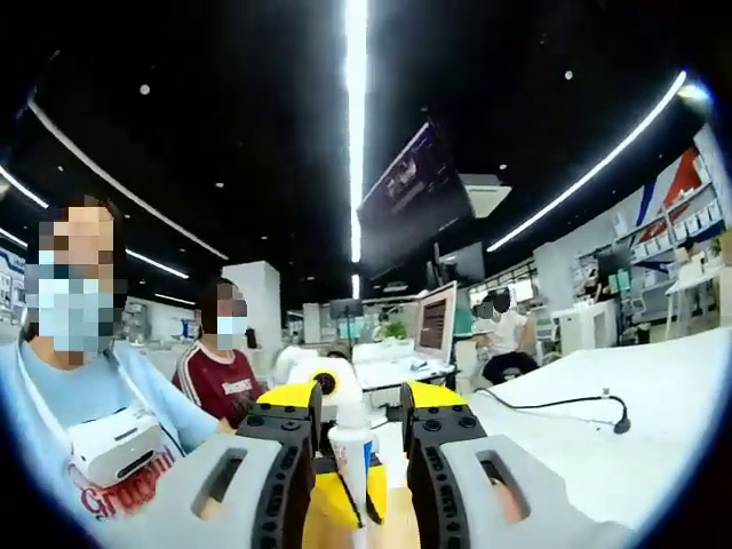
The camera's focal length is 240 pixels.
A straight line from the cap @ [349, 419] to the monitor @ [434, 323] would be 69.9cm long.
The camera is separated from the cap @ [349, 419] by 12.0cm.
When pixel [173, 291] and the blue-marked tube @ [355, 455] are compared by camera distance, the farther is pixel [173, 291].
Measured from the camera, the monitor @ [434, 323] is 77.0cm away.
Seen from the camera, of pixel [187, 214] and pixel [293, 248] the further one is pixel [293, 248].
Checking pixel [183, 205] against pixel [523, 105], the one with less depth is pixel [523, 105].
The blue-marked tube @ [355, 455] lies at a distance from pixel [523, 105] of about 292.0cm.
